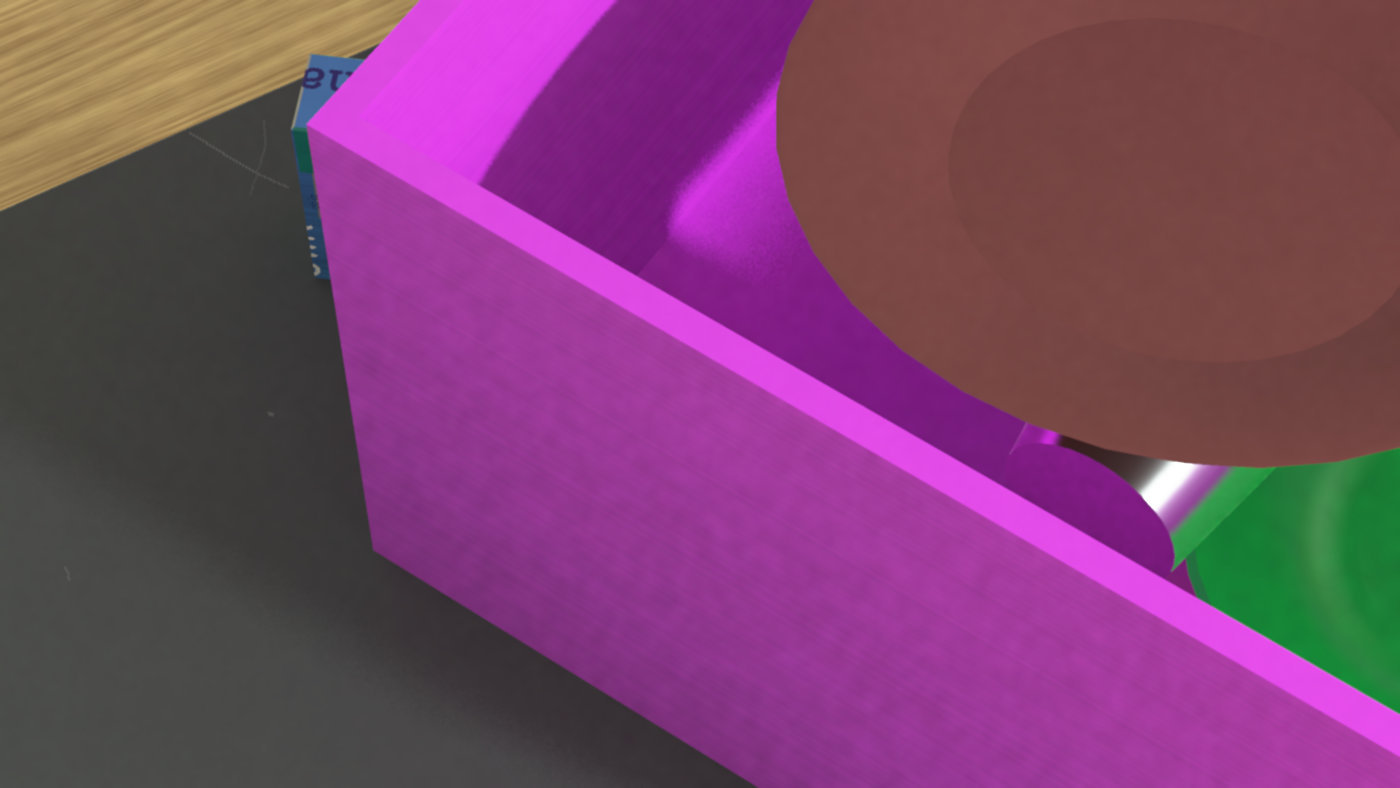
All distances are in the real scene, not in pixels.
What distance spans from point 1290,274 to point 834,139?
126mm

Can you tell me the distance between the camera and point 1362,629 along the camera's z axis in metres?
1.13

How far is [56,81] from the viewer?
2.16 m

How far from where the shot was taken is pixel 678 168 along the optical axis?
4.021ft

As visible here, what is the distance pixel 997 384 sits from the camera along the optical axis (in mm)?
990

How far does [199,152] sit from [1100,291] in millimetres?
364

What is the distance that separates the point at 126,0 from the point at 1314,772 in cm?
137.5

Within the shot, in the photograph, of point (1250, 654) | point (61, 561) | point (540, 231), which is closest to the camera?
point (1250, 654)

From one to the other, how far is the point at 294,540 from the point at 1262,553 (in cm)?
29.3

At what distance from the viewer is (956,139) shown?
1.06 m

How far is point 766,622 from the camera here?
1062 mm

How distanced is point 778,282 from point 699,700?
0.17 metres

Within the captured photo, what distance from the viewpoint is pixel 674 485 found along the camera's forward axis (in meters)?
1.03

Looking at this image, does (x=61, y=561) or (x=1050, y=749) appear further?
(x=61, y=561)

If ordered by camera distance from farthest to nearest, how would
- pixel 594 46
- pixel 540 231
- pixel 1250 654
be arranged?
pixel 594 46, pixel 540 231, pixel 1250 654

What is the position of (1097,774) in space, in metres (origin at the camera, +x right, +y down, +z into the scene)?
(0.102, 0.098, 1.009)

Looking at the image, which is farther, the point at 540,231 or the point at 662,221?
the point at 662,221

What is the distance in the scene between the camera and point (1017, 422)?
121.2 centimetres

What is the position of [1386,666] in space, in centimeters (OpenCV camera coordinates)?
(19.7, 7.8, 112.2)

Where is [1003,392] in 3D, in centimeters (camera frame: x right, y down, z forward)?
(7.7, 0.0, 98.8)

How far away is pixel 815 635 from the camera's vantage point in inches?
41.30

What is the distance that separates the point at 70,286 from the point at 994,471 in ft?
0.98
